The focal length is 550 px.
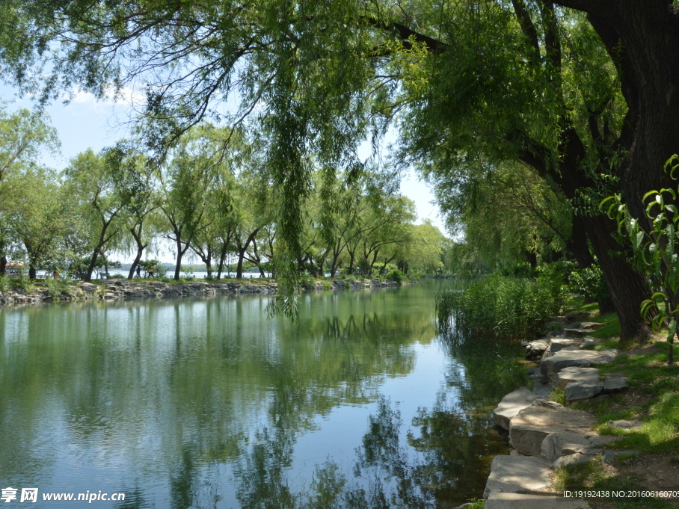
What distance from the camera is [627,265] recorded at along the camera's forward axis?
26.0 ft

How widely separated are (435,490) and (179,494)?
2383mm

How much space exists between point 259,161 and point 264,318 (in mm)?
13158

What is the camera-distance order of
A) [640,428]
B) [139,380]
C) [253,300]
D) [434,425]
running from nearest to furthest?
[640,428]
[434,425]
[139,380]
[253,300]

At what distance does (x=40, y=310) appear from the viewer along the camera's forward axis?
2199 cm

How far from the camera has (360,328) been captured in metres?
17.6

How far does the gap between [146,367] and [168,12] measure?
22.6 ft

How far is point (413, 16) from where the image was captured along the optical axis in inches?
322

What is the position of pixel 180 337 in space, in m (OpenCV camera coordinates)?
(-4.30, 2.25, 15.06)

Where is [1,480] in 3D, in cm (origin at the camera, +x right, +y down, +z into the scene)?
(-326, 219, 541)

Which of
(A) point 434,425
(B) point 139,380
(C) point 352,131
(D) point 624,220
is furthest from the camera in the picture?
(B) point 139,380

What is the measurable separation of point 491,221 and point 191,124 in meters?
10.3

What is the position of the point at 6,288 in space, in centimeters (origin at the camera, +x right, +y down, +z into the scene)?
(-1506, 152, 2532)

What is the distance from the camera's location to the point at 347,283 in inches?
1799

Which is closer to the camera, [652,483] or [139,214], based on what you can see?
[652,483]

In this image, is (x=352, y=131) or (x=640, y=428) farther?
(x=352, y=131)

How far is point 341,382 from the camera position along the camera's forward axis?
386 inches

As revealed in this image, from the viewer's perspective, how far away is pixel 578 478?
3.99m

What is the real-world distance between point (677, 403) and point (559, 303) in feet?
32.6

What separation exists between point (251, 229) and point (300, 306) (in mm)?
17070

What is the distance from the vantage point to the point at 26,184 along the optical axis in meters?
26.1

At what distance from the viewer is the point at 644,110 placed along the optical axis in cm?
472

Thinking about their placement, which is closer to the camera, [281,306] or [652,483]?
[652,483]
